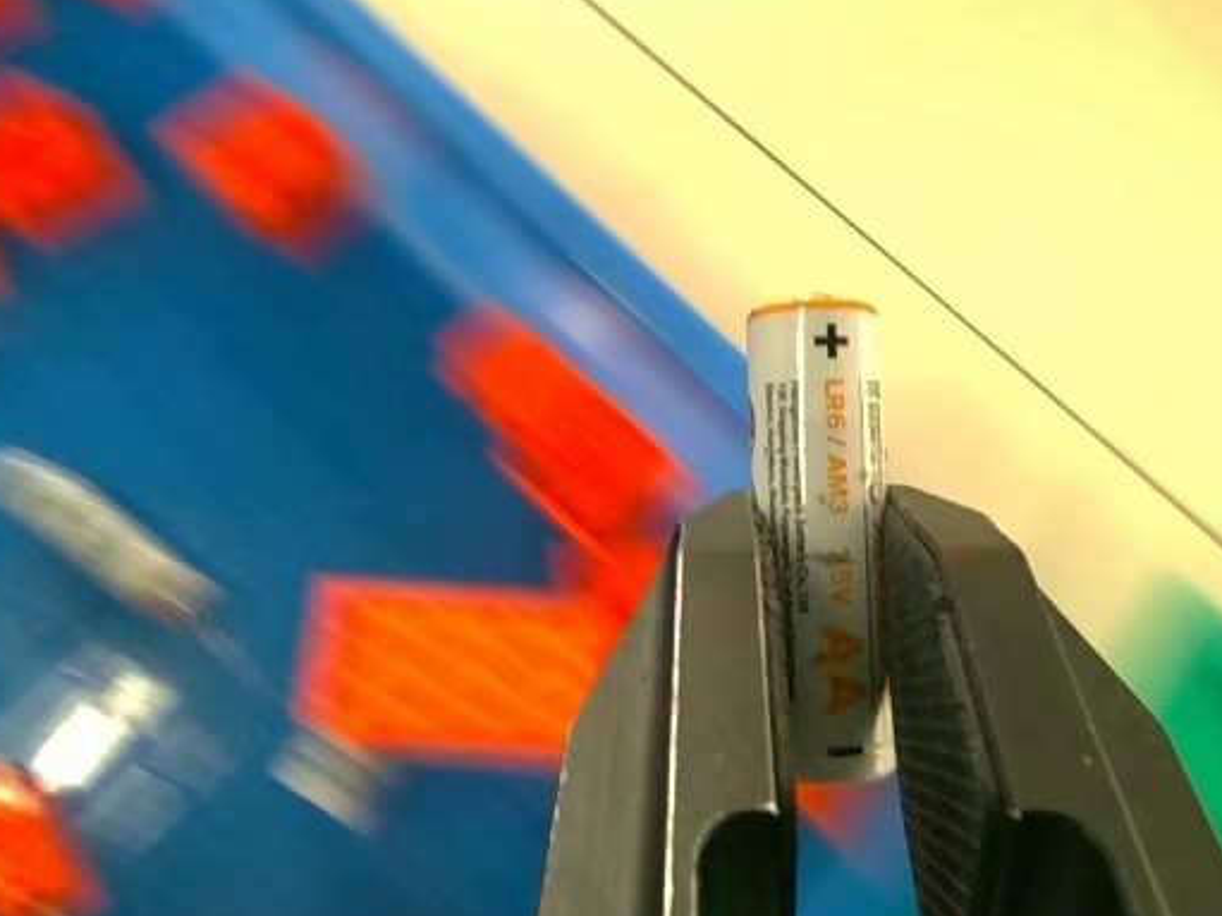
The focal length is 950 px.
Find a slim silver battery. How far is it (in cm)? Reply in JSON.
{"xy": [814, 376], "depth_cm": 9.3}
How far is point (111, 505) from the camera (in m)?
0.212
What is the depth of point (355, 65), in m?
0.248
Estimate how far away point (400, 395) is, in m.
0.227
